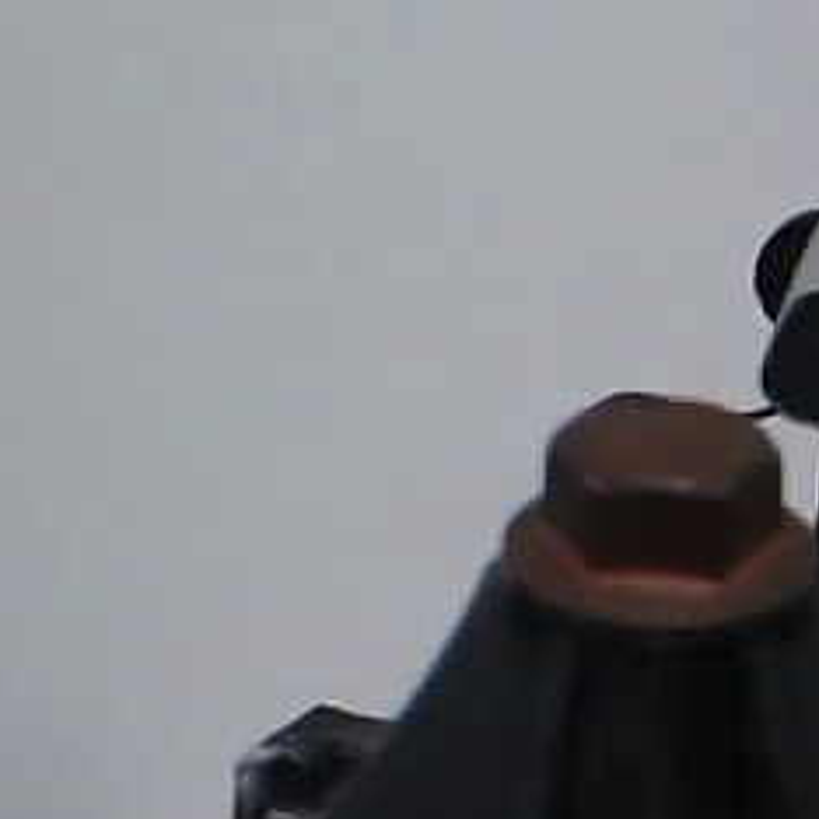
Is the breadth of the coppery bolt at pixel [656, 484] smaller than 3 centimetres? Format: JSON
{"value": true}
